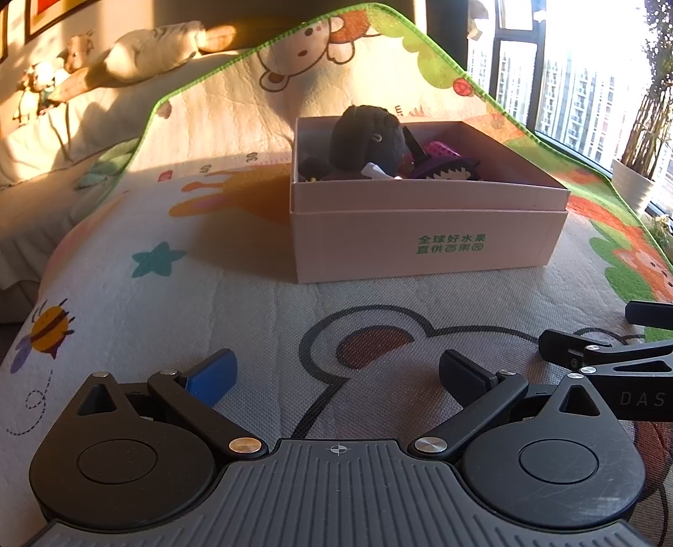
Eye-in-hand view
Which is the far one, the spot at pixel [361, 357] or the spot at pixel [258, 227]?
the spot at pixel [258, 227]

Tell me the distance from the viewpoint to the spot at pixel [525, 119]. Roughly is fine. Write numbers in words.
two hundred thirty-one centimetres

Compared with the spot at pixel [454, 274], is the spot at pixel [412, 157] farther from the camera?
yes

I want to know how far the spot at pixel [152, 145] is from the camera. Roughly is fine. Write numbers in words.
sixty-two centimetres

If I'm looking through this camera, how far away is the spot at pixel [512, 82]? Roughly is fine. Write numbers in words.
two hundred thirty-three centimetres

